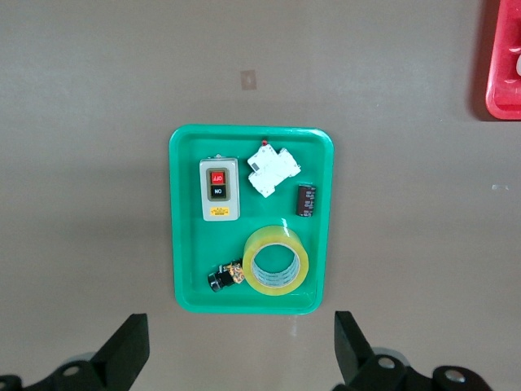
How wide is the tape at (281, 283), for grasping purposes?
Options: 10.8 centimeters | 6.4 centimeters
10.8 centimeters
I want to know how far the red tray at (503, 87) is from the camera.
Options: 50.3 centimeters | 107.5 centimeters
50.3 centimeters
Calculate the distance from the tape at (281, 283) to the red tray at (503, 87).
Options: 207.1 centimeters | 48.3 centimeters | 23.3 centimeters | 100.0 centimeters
48.3 centimeters
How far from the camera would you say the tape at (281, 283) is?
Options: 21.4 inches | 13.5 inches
21.4 inches
